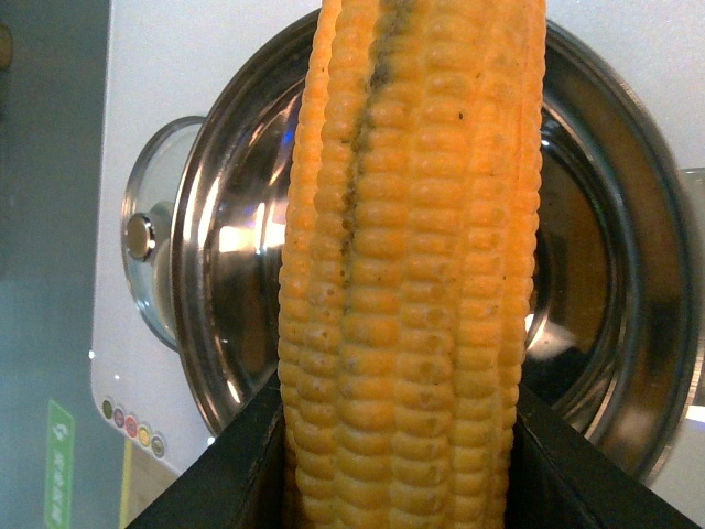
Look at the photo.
1. Work out whether, in its camera frame, the gripper shifts up or down to point straight at the corn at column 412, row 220.
Up.
2. Tell me the distance from the viewpoint to the corn. Use millimetres.
67 mm.
